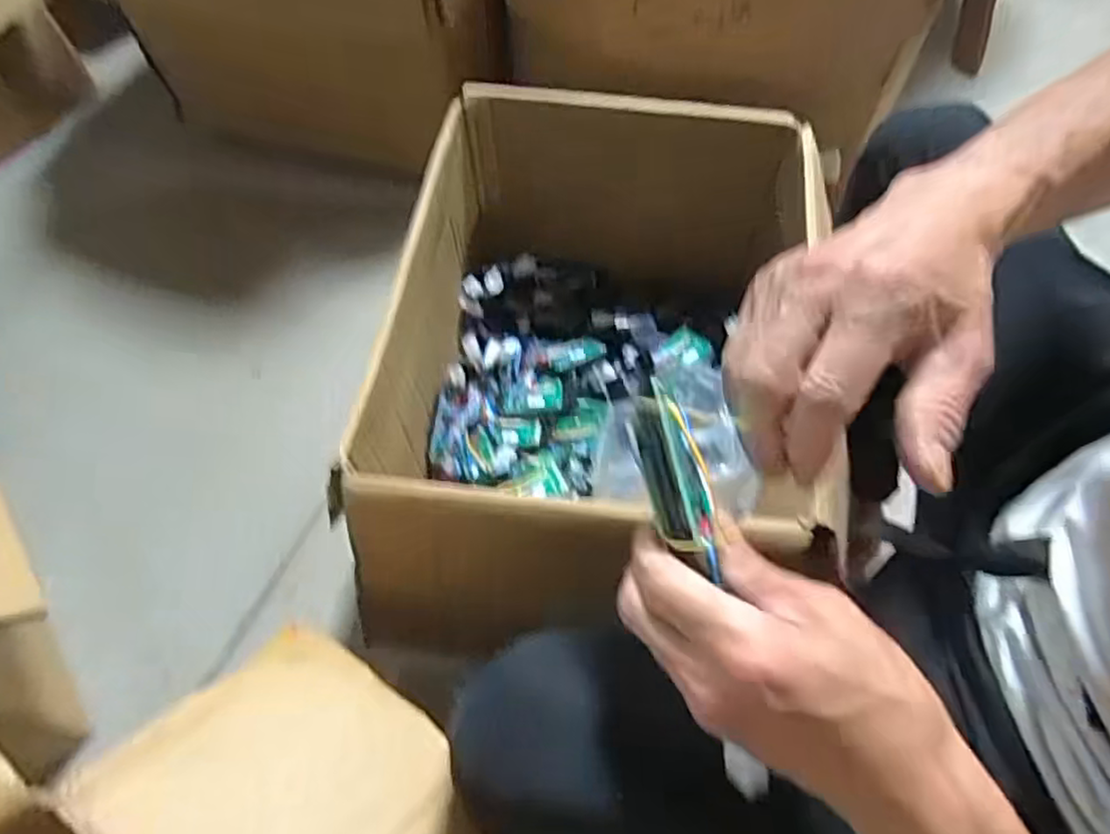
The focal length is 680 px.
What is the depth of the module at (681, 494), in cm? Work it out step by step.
Endpoints: (652, 377), (703, 575)
Physical size ≈ 8.8 cm
Apparent size = √((703 - 652)² + (575 - 377)²) = 204 px
Depth = focal length × physical size / apparent size = 680 × 8.8 / 204 = 29.3 cm
